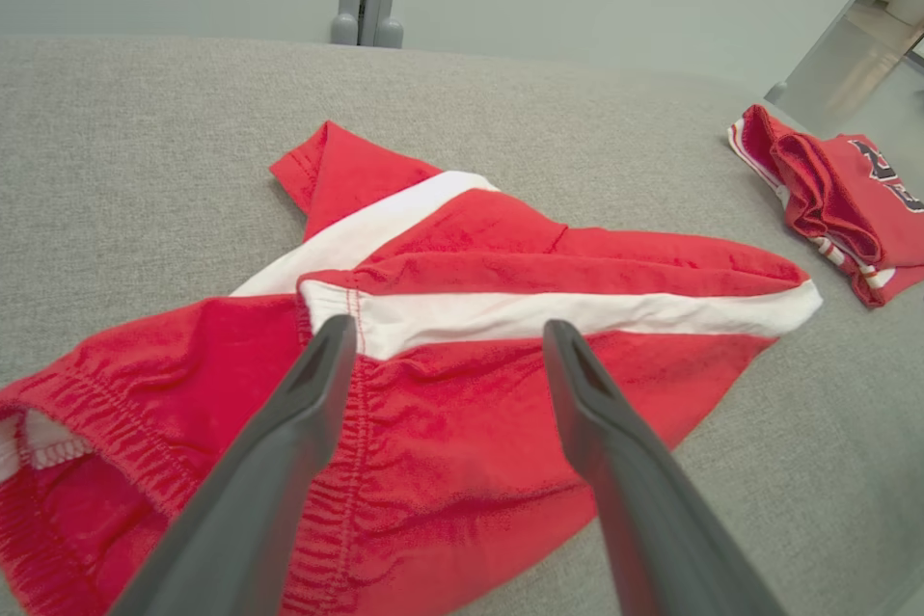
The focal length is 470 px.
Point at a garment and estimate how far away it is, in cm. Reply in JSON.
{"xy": [874, 229], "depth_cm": 32.5}
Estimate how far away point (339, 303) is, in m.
0.148
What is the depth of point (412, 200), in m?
0.198
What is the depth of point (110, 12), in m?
0.575
